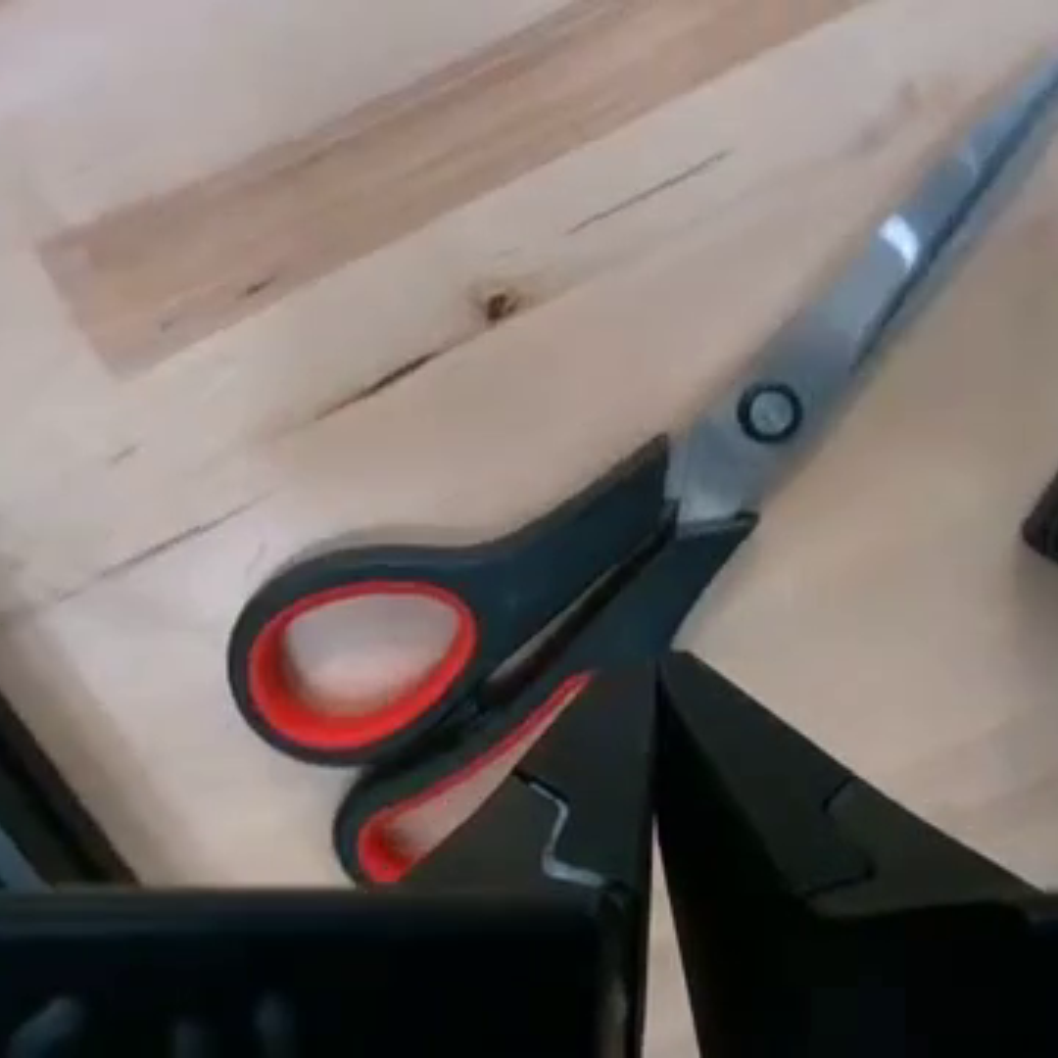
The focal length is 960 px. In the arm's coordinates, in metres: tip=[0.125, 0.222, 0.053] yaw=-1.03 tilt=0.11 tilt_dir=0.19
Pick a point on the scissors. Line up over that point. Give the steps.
Scissors: at (571, 592)
Spot straight below the gripper: (628, 564)
Offset right in the image ≈ -0.010 m
Offset up in the image ≈ -0.005 m
Image right, in the arm's axes = (cos(yaw), sin(yaw)) = (cos(-1.03), sin(-1.03)) = (0.515, -0.857)
Image up, in the arm's axes = (-sin(yaw), cos(yaw)) = (0.857, 0.515)
Move = offset right · image right + offset up · image up = -0.010 · (0.515, -0.857) + (-0.005) · (0.857, 0.515) = (-0.009, 0.006) m
Target = tip + move = (0.125, 0.222) + (-0.009, 0.006) = (0.116, 0.228) m
Length of the move = √((-0.009)² + 0.006²) = 0.011 m
Lined up before the move (within 0.02 m)? 0.011 < 0.02, so yes
